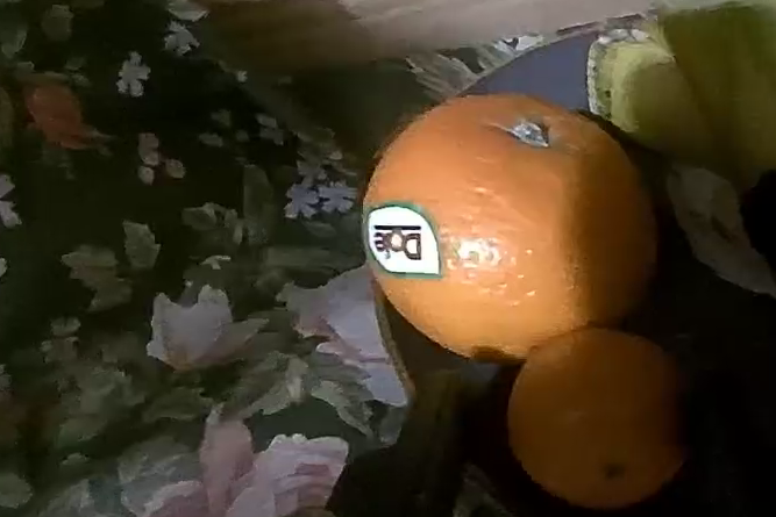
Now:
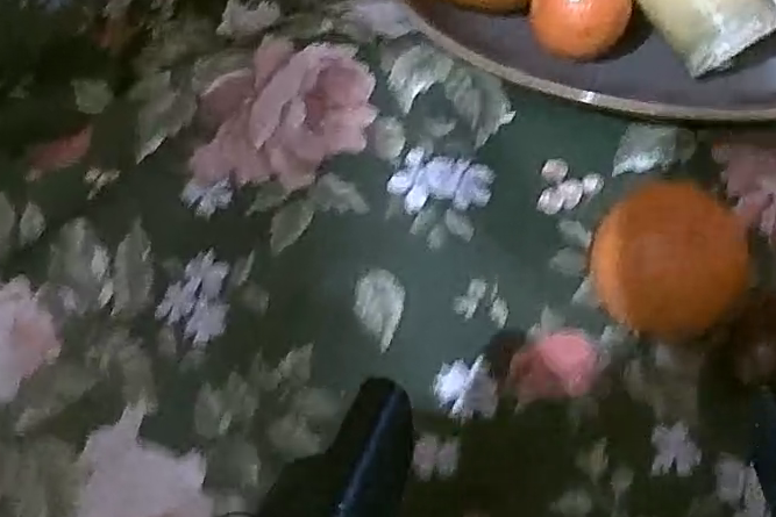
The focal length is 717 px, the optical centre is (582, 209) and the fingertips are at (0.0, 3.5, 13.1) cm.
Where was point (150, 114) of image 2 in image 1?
out of view
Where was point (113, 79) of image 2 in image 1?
[23, 463]
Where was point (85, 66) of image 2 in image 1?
out of view
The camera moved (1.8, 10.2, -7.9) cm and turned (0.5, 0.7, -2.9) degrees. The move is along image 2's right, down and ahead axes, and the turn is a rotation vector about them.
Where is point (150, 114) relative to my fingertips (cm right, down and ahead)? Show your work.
In image 1: out of view, so can't triangulate
Estimated depth ≈ 19.4 cm
Right of the camera ≈ -13.5 cm
Down from the camera ≈ -3.0 cm
From the fingertips = (right, down, depth) − fingertips = (-13.5, -3.0, 19.4) − (0.0, 3.5, 13.1) = (-13.5, -6.5, 6.3) cm
Between the fingers? no
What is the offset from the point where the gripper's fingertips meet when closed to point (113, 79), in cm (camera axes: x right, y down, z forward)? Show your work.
In image 1: (23, 463)
Lens distortion: too large to triangulate
Estimated depth ≈ 20.2 cm
Right of the camera ≈ -15.9 cm
Down from the camera ≈ -4.4 cm
From the fingertips = (right, down, depth) − fingertips = (-15.9, -4.4, 20.2) − (0.0, 3.5, 13.1) = (-15.9, -7.9, 7.1) cm
Between the fingers? no
